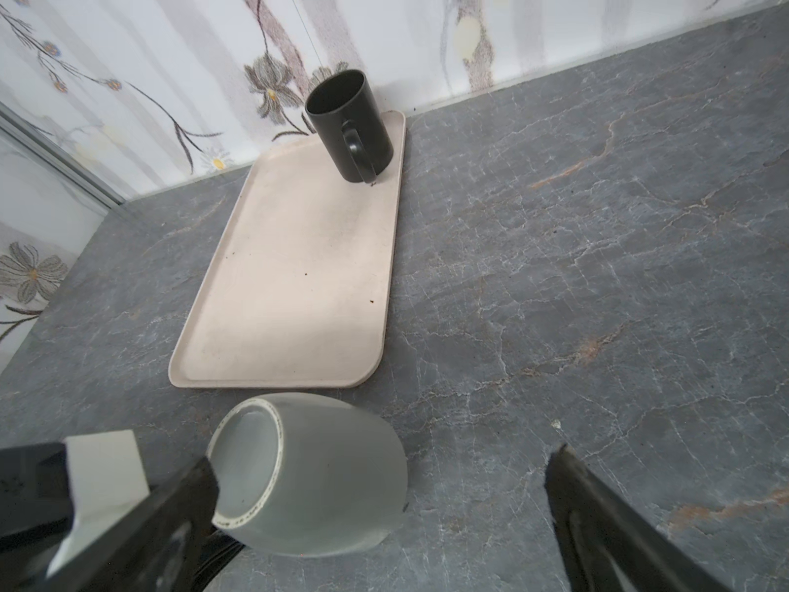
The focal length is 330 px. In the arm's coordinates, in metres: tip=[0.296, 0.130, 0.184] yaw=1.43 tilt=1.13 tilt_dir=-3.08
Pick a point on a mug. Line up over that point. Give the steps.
Mug: pixel (342, 112)
Going straight down, the gripper lands at: (478, 514)
Gap right in the picture ≈ -0.069 m
Gap up in the picture ≈ 0.345 m
Picture right, in the arm's axes = (cos(yaw), sin(yaw)) = (cos(1.43), sin(1.43)) = (0.140, 0.990)
Picture up, in the arm's axes = (-sin(yaw), cos(yaw)) = (-0.990, 0.140)
Move = gap right × picture right + gap up × picture up = -0.069 × (0.140, 0.990) + 0.345 × (-0.990, 0.140) = (-0.351, -0.020) m
Target = tip + move = (0.296, 0.130) + (-0.351, -0.020) = (-0.055, 0.110) m
Distance to move = √((-0.351)² + (-0.020)²) = 0.352 m
Lined up to begin with (within 0.02 m)? 0.352 ≥ 0.02, so no
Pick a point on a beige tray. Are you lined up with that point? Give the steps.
Beige tray: pixel (286, 321)
Going straight down, the gripper lands at: (478, 514)
Gap right in the picture ≈ -0.177 m
Gap up in the picture ≈ 0.172 m
Picture right, in the arm's axes = (cos(yaw), sin(yaw)) = (cos(1.43), sin(1.43)) = (0.140, 0.990)
Picture up, in the arm's axes = (-sin(yaw), cos(yaw)) = (-0.990, 0.140)
Move = gap right × picture right + gap up × picture up = -0.177 × (0.140, 0.990) + 0.172 × (-0.990, 0.140) = (-0.195, -0.151) m
Target = tip + move = (0.296, 0.130) + (-0.195, -0.151) = (0.101, -0.021) m
Distance to move = √((-0.195)² + (-0.151)²) = 0.247 m
Lined up (within 0.02 m)? 0.247 ≥ 0.02, so no
